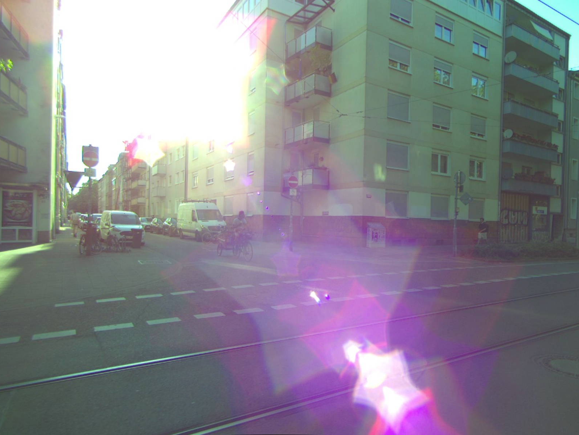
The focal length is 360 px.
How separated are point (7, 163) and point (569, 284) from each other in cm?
2114

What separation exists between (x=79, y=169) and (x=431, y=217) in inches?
770

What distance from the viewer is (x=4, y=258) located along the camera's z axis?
11.0 metres

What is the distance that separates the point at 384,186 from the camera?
821 inches

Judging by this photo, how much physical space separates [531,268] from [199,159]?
92.5ft

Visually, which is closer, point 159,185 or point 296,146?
point 296,146

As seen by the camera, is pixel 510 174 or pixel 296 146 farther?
pixel 510 174

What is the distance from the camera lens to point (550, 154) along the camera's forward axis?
99.4ft

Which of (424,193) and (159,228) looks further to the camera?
(159,228)

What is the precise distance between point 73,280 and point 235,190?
1883 centimetres

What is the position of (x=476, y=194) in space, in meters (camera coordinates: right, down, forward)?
(13.12, -1.57, 25.61)

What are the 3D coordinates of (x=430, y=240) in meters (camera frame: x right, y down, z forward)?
(8.94, 1.43, 23.00)

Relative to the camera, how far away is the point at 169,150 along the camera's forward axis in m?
43.0

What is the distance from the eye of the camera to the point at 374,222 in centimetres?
2008

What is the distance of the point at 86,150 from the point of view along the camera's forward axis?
1285 cm

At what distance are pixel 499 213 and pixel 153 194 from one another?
3936 cm

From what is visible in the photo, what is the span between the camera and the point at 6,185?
15.9 meters

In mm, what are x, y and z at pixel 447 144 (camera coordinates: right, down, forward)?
(10294, -4564, 23773)

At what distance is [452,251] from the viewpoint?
16584 millimetres

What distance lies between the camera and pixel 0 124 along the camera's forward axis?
55.7 ft

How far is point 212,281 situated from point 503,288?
6801mm

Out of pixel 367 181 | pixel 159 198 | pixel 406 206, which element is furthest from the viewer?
pixel 159 198

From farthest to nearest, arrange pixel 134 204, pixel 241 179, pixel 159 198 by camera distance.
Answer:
pixel 134 204 → pixel 159 198 → pixel 241 179
